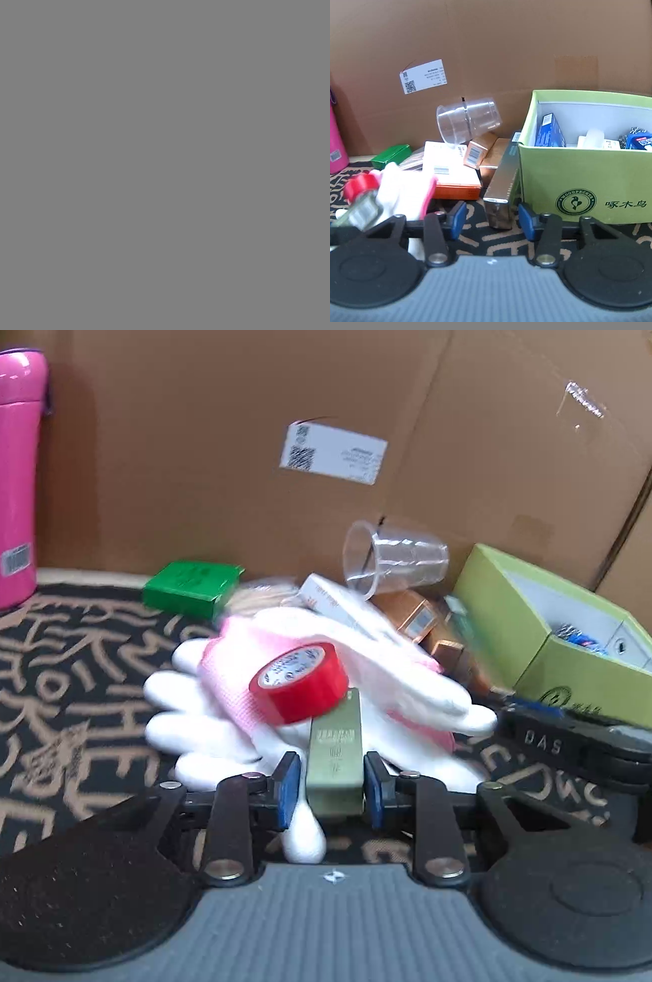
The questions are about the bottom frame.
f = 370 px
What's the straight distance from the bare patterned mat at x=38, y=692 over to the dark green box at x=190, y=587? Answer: 4.9 inches
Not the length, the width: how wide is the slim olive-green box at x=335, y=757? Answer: 0.8 inches
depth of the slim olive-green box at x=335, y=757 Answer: 5.1 inches
